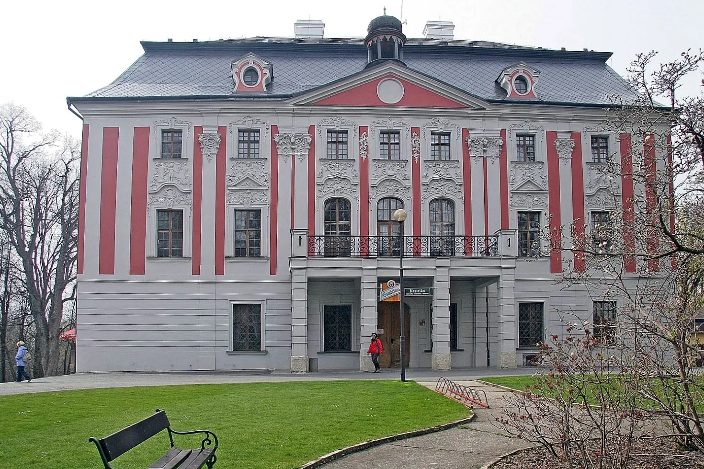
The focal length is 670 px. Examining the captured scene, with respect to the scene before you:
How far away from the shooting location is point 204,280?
26.2 m

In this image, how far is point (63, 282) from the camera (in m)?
38.7

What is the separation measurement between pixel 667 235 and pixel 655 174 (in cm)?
168

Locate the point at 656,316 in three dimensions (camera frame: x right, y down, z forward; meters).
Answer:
(3.49, 0.94, 7.67)

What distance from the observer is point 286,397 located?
48.4ft

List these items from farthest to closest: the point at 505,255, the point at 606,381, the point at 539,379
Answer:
the point at 505,255 → the point at 539,379 → the point at 606,381

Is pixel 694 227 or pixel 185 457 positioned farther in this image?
pixel 694 227

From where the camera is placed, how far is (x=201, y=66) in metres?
29.4

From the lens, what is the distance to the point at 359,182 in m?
27.2

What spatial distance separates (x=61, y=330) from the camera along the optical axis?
134ft

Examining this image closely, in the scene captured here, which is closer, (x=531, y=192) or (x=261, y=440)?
(x=261, y=440)

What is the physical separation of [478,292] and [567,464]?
63.5 feet

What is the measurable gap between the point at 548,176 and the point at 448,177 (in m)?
4.33

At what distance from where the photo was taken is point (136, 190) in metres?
26.7

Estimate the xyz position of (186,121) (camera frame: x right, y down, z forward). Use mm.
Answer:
(-6739, -4584, 27234)

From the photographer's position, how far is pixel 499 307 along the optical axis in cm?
2495

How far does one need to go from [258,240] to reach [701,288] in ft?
64.1

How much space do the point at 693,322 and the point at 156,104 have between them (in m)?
23.5

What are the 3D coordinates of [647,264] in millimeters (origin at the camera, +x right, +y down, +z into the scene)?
(3653, 367, 8273)

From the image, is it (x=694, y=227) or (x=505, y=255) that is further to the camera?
(x=505, y=255)

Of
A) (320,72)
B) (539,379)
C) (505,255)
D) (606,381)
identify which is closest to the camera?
(606,381)

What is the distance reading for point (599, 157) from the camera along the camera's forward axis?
28.5 metres

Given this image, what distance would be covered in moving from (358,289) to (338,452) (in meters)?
17.5
